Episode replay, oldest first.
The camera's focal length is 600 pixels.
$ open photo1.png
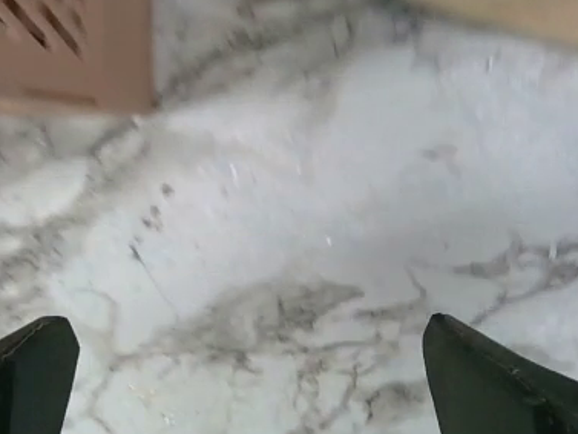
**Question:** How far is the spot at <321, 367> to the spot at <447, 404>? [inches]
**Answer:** approximately 5.8 inches

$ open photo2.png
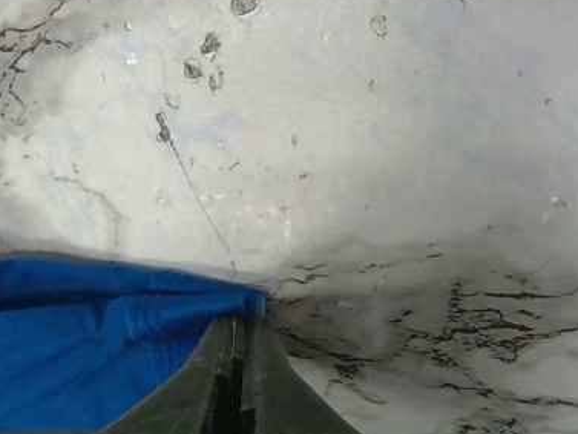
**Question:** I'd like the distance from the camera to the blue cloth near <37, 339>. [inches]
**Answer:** approximately 7.1 inches

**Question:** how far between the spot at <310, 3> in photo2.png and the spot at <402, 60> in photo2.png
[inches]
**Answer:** approximately 0.8 inches

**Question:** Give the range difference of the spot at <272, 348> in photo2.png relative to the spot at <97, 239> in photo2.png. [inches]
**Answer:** approximately -1.9 inches

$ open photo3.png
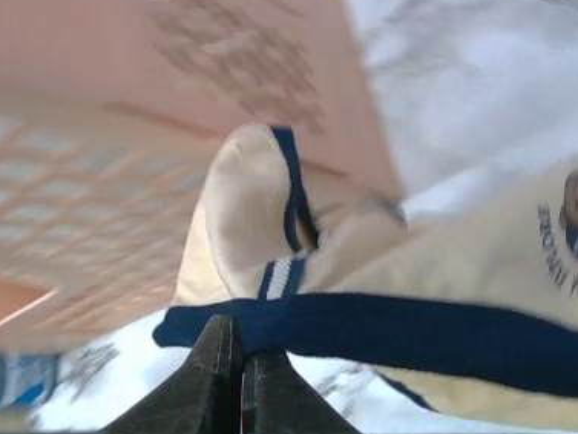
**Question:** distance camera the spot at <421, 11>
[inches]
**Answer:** approximately 11.7 inches

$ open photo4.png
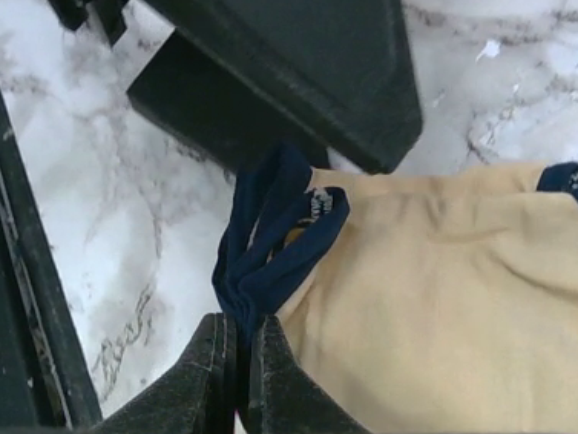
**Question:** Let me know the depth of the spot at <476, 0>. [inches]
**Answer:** approximately 8.9 inches

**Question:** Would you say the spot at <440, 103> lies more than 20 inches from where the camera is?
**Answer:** no

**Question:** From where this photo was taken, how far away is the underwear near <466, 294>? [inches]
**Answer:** approximately 5.8 inches

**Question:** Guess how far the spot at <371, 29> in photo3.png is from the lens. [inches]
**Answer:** approximately 12.3 inches

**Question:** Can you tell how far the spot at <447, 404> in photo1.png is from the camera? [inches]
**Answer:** approximately 5.1 inches

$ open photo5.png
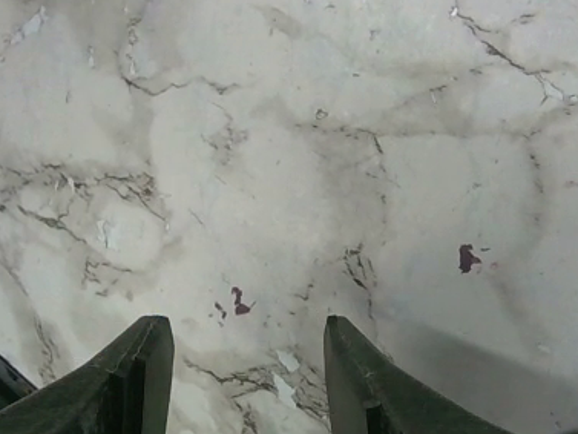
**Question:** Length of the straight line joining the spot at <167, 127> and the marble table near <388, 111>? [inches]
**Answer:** approximately 3.3 inches

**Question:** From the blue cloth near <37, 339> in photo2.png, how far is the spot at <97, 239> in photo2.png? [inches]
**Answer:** approximately 1.8 inches

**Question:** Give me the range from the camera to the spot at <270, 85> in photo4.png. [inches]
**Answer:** approximately 4.2 inches

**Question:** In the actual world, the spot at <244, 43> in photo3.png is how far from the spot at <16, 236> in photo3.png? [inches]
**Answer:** approximately 4.6 inches

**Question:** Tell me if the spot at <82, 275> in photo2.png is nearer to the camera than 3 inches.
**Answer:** no

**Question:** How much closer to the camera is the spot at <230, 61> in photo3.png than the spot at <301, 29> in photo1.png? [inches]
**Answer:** 1.8 inches

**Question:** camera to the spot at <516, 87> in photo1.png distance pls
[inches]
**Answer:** approximately 9.4 inches

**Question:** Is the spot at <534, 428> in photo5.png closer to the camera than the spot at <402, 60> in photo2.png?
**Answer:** no

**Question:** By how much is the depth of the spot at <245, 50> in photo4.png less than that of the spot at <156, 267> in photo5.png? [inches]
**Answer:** 4.7 inches

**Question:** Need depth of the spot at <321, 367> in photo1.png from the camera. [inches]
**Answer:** approximately 10.7 inches

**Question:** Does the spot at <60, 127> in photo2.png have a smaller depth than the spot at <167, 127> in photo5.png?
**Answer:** yes

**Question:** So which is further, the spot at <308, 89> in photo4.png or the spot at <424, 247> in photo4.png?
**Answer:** the spot at <424, 247> in photo4.png

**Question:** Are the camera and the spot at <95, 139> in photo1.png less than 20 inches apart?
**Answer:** yes

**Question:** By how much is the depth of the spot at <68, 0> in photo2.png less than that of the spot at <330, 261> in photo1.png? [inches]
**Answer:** 5.0 inches

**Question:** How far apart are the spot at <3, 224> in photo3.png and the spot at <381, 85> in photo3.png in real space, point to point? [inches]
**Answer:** approximately 7.4 inches

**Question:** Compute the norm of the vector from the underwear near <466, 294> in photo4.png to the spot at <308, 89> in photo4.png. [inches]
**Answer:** approximately 2.8 inches

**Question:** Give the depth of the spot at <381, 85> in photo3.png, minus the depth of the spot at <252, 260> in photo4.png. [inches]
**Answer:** 6.2 inches

